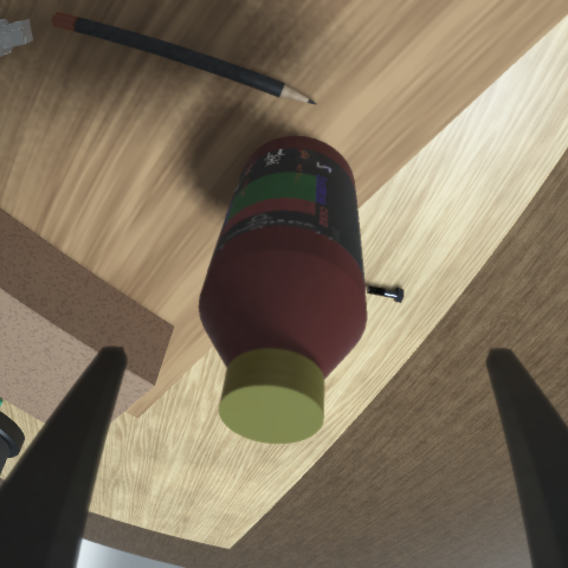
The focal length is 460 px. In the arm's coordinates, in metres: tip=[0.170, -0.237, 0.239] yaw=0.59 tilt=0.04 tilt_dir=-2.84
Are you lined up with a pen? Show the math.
Pen: pixel (178, 55)
Where the gripper would land: (318, 114)
Offset right in the image ≈ -0.060 m
Offset up in the image ≈ 0.032 m
Image right, in the arm's axes = (cos(yaw), sin(yaw)) = (cos(0.59), sin(0.59)) = (0.831, 0.556)
Image up, in the arm's axes = (-sin(yaw), cos(yaw)) = (-0.556, 0.831)
Move = offset right · image right + offset up · image up = -0.060 · (0.831, 0.556) + 0.032 · (-0.556, 0.831) = (-0.068, -0.007) m
Goal = tip + move = (0.170, -0.237) + (-0.068, -0.007) = (0.102, -0.244) m
Distance to move = √((-0.068)² + (-0.007)²) = 0.068 m
Lined up (within 0.02 m)? 0.068 ≥ 0.02, so no
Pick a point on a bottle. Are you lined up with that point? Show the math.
Bottle: pixel (285, 289)
Where the gripper would land: (318, 114)
Offset right in the image ≈ -0.007 m
Offset up in the image ≈ -0.018 m
Image right, in the arm's axes = (cos(yaw), sin(yaw)) = (cos(0.59), sin(0.59)) = (0.831, 0.556)
Image up, in the arm's axes = (-sin(yaw), cos(yaw)) = (-0.556, 0.831)
Move = offset right · image right + offset up · image up = -0.007 · (0.831, 0.556) + (-0.018) · (-0.556, 0.831) = (0.004, -0.019) m
Goal = tip + move = (0.170, -0.237) + (0.004, -0.019) = (0.174, -0.256) m
Distance to move = √(0.004² + (-0.019)²) = 0.019 m
Lined up (within 0.02 m)? 0.019 < 0.02, so yes
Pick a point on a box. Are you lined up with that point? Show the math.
Box: pixel (23, 310)
Where the gripper would land: (318, 114)
Offset right in the image ≈ -0.159 m
Offset up in the image ≈ -0.083 m
Image right, in the arm's axes = (cos(yaw), sin(yaw)) = (cos(0.59), sin(0.59)) = (0.831, 0.556)
Image up, in the arm's axes = (-sin(yaw), cos(yaw)) = (-0.556, 0.831)
Move = offset right · image right + offset up · image up = -0.159 · (0.831, 0.556) + (-0.083) · (-0.556, 0.831) = (-0.086, -0.157) m
Goal = tip + move = (0.170, -0.237) + (-0.086, -0.157) = (0.084, -0.394) m
Distance to move = √((-0.086)² + (-0.157)²) = 0.179 m
Lined up (within 0.02 m)? 0.179 ≥ 0.02, so no
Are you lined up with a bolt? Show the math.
Bolt: pixel (387, 292)
Where the gripper would land: (318, 114)
Offset right in the image ≈ 0.041 m
Offset up in the image ≈ -0.103 m
Image right, in the arm's axes = (cos(yaw), sin(yaw)) = (cos(0.59), sin(0.59)) = (0.831, 0.556)
Image up, in the arm's axes = (-sin(yaw), cos(yaw)) = (-0.556, 0.831)
Move = offset right · image right + offset up · image up = 0.041 · (0.831, 0.556) + (-0.103) · (-0.556, 0.831) = (0.091, -0.063) m
Goal = tip + move = (0.170, -0.237) + (0.091, -0.063) = (0.261, -0.300) m
Distance to move = √(0.091² + (-0.063)²) = 0.111 m
Lined up (within 0.02 m)? 0.111 ≥ 0.02, so no
